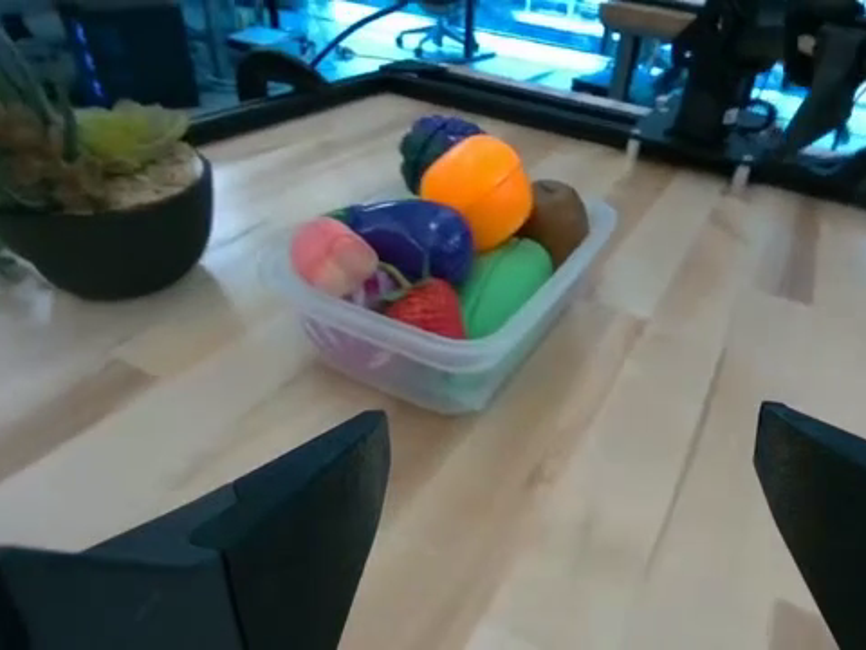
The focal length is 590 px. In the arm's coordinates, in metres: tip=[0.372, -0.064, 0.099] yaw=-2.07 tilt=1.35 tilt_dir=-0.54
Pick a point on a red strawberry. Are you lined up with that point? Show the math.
Red strawberry: pixel (426, 307)
Spot straight below the gripper: below the picture
Offset right in the picture ≈ -0.038 m
Offset up in the picture ≈ 0.116 m
Picture right, in the arm's axes = (cos(yaw), sin(yaw)) = (cos(-2.07), sin(-2.07)) = (-0.479, -0.878)
Picture up, in the arm's axes = (-sin(yaw), cos(yaw)) = (0.878, -0.479)
Move = offset right * picture right + offset up * picture up = -0.038 * (-0.479, -0.878) + 0.116 * (0.878, -0.479) = (0.120, -0.022) m
Goal = tip + move = (0.372, -0.064) + (0.120, -0.022) = (0.492, -0.086) m
Length of the move = sqrt(0.120^2 + (-0.022)^2) = 0.122 m
Lined up (within 0.02 m)? 0.122 >= 0.02, so no
